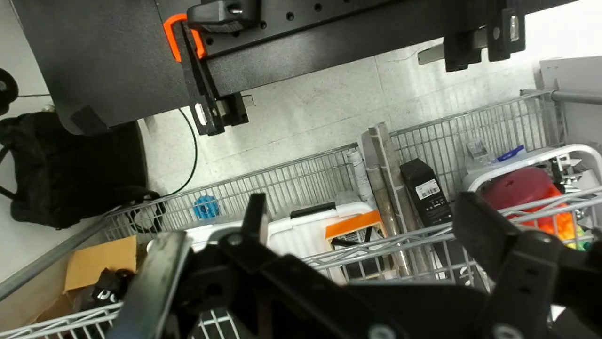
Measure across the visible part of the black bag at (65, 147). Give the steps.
Real span ≈ 27.2 cm
Edge pixels: (54, 110), (87, 217)
Apparent span = √((87 - 54)² + (217 - 110)²) = 112 px
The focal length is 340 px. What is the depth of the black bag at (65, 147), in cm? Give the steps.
Distance = focal length × real span / apparent span = 340 × 27.2 / 112 = 82.6 cm
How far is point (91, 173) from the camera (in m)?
0.87
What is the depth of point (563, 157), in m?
0.81
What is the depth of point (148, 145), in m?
1.15
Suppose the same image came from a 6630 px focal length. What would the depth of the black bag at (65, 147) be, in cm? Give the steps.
Distance = focal length × real span / apparent span = 6630 × 27.2 / 112 = 1610.1 cm
